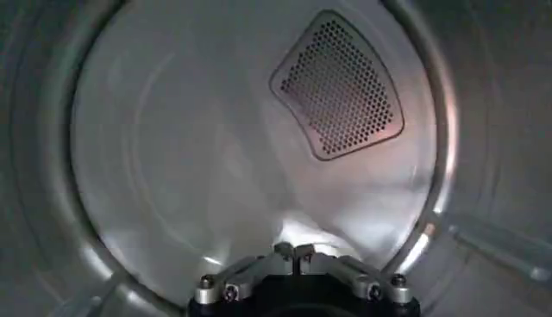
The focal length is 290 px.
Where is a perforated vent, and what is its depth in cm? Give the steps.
Location: (330, 83)
Opposite edges: (301, 37), (370, 143)
Size in the image = √((370 − 301)² + (143 − 37)²) = 126 px
Actual size ≈ 19.5 cm
Depth = focal length × actual size ÷ size in the image = 290 × 19.5 ÷ 126 = 44.9 cm
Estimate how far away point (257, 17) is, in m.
0.421
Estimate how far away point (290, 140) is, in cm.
46.7
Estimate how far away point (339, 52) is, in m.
0.423
